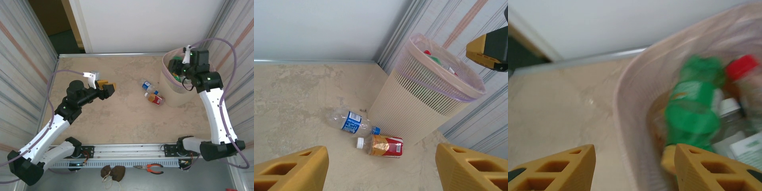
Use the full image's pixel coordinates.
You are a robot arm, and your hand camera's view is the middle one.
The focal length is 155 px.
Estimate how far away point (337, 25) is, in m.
0.67
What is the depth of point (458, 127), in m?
0.73
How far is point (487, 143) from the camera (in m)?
0.66
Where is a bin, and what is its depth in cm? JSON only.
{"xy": [413, 107], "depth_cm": 42.1}
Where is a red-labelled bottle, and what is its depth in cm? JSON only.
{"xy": [387, 145], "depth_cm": 43.0}
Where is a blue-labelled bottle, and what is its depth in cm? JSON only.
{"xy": [350, 122], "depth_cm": 43.3}
